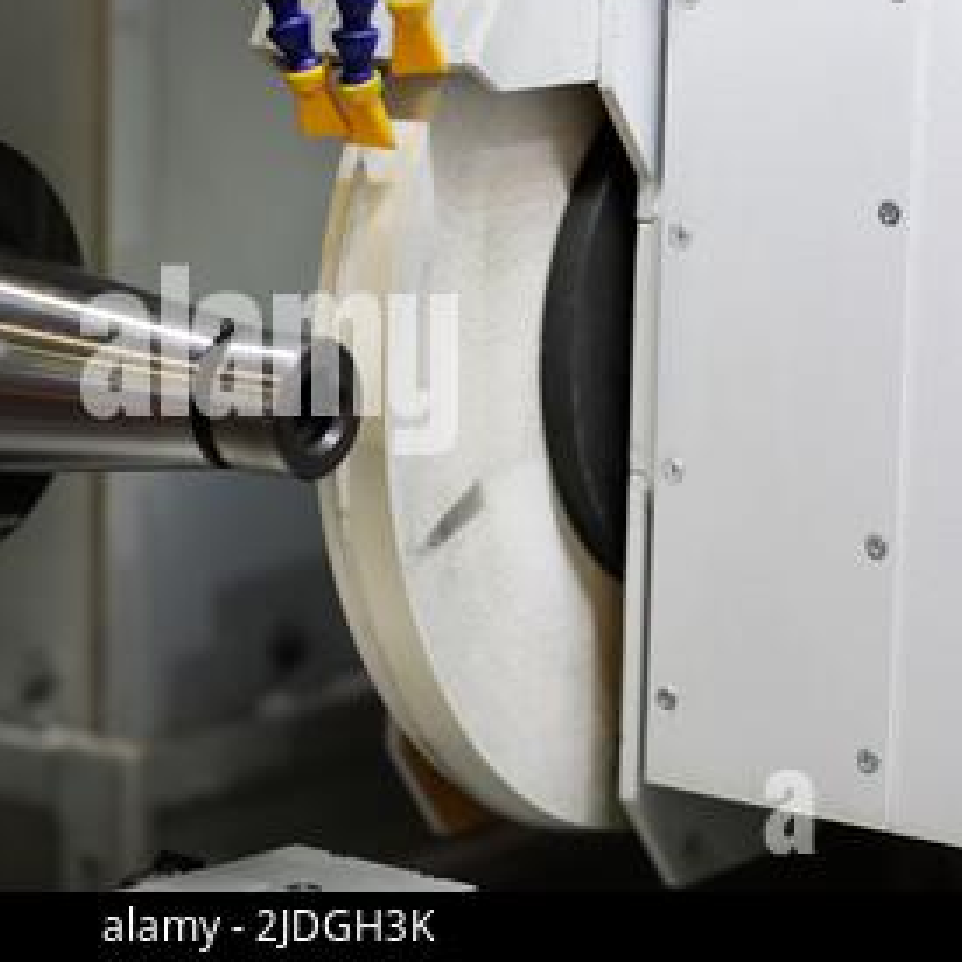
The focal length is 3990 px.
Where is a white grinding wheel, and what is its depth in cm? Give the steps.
Location: (491, 494)
Opposite edges: (449, 89), (512, 816)
Span in the image = sqrt((512 - 449)^2 + (816 - 89)^2) = 730 px
Real span ≈ 24.6 cm
Depth = focal length * real span / span in the image = 3990 * 24.6 / 730 = 134.5 cm
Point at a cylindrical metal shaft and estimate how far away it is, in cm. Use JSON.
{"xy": [85, 376], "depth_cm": 129.9}
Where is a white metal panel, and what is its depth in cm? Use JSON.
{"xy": [781, 362], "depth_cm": 131.4}
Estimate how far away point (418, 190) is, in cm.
128.9
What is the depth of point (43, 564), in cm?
157.3
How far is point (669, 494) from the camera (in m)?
1.34
